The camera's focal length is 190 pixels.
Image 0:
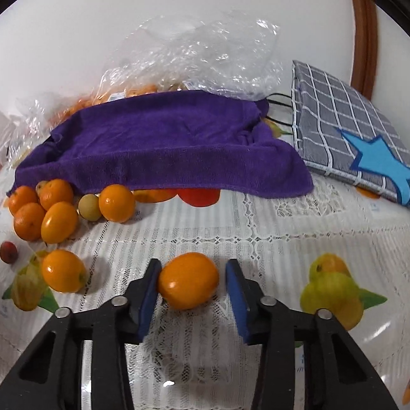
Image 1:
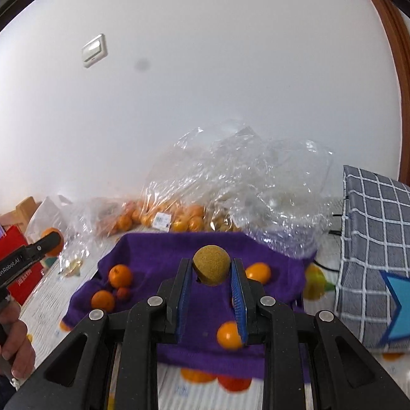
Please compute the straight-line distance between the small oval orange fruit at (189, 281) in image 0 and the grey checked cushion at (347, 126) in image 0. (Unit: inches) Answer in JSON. {"answer_in": 12.7}
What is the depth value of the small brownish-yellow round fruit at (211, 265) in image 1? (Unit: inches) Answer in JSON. {"answer_in": 4.3}
